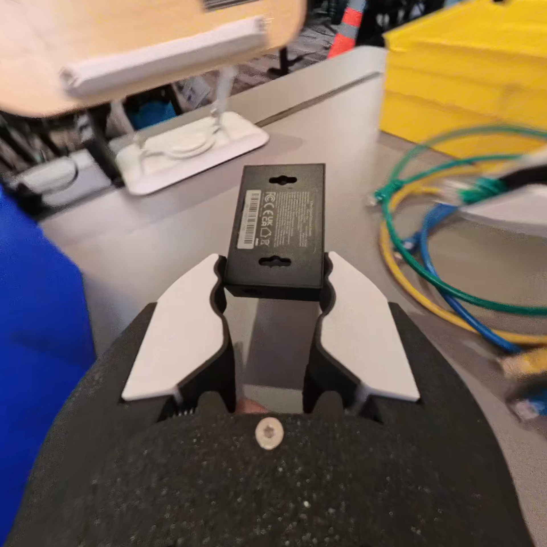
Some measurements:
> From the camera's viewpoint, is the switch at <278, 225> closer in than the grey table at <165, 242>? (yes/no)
yes
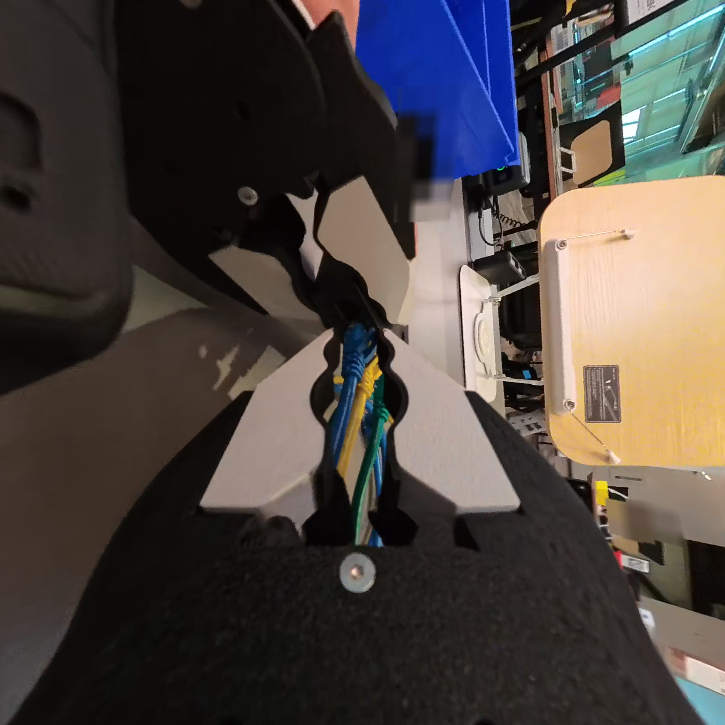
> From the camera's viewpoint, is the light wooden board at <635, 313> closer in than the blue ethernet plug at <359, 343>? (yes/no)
no
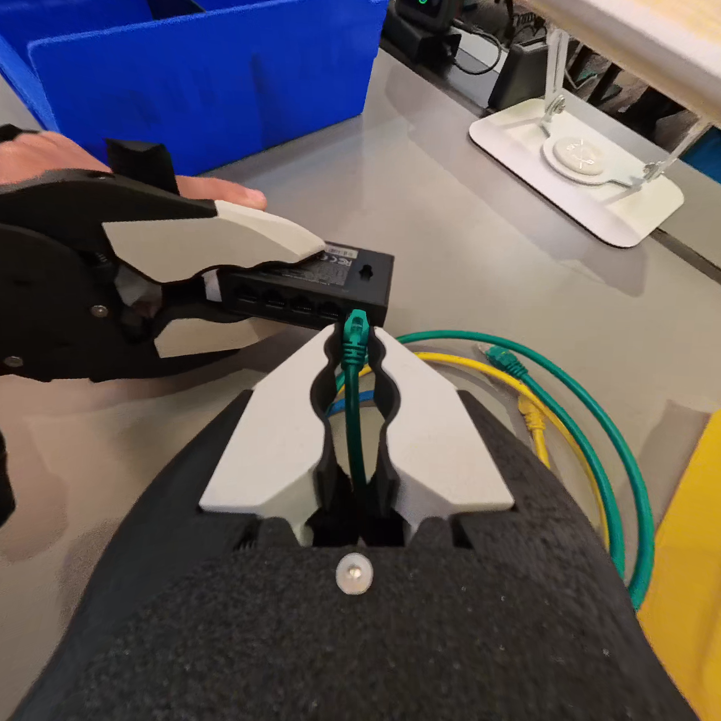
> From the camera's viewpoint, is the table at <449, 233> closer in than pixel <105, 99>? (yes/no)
no
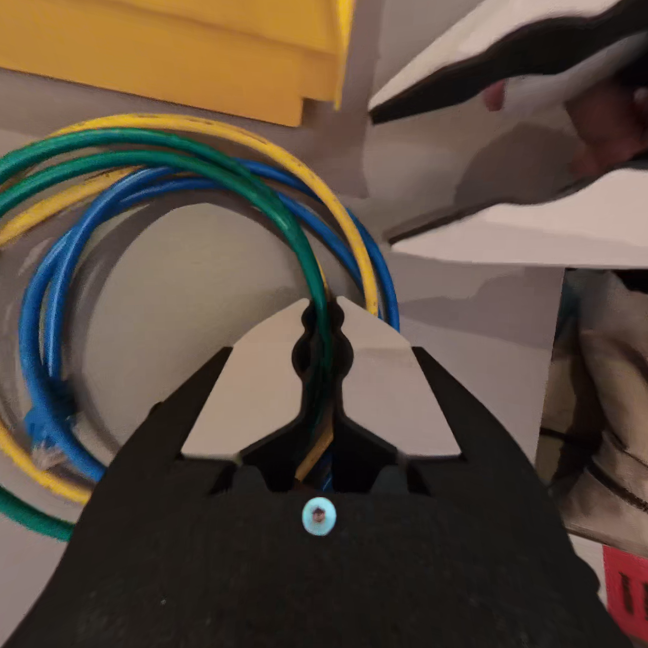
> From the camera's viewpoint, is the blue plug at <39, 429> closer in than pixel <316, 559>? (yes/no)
no
